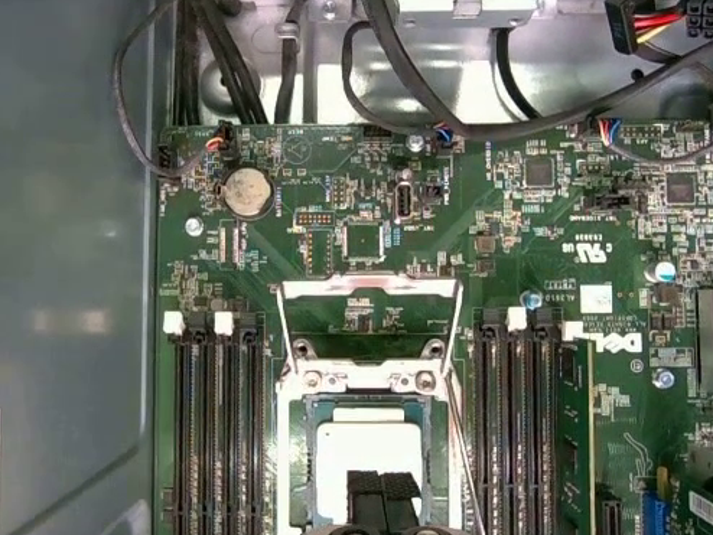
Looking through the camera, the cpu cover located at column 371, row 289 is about 24.1cm away.
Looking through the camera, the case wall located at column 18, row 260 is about 14.8cm away.
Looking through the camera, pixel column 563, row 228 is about 24.1cm away.
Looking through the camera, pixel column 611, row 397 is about 23.9cm away.
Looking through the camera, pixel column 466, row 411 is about 23.8cm away.
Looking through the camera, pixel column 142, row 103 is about 23.2cm away.
